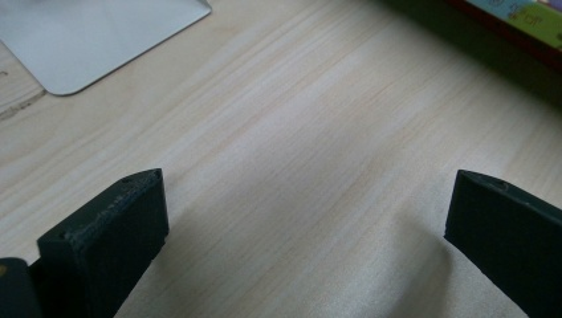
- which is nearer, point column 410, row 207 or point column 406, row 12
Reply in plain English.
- Point column 410, row 207 sits closer.
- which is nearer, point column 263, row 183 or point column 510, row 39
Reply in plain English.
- Point column 263, row 183 sits closer.
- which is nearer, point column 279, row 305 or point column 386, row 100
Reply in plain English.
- Point column 279, row 305 sits closer.
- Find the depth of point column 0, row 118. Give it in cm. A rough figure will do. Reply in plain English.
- Looks like 12 cm.
